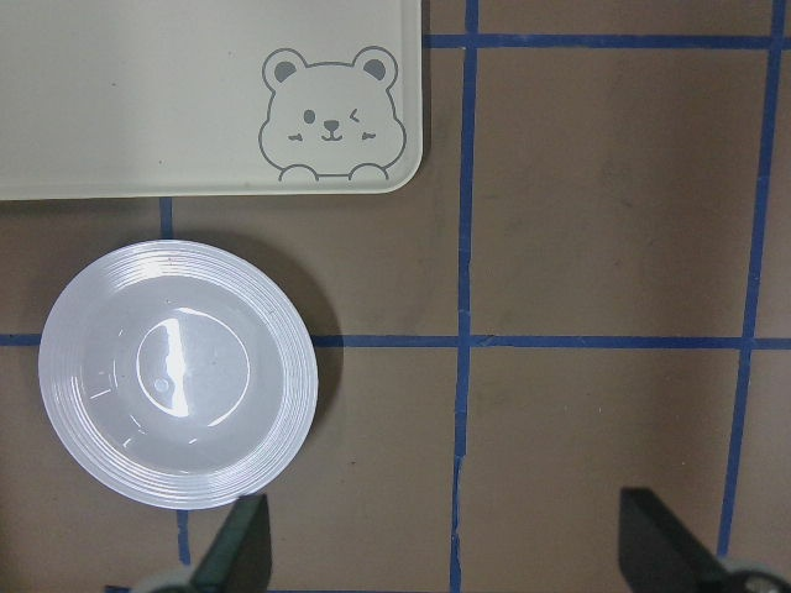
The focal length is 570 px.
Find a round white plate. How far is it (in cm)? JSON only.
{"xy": [179, 382], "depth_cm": 48.5}
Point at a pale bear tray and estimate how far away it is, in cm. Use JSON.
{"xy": [132, 98], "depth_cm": 44.8}
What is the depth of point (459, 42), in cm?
44.1
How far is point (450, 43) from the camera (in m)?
0.441
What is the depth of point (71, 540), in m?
0.514
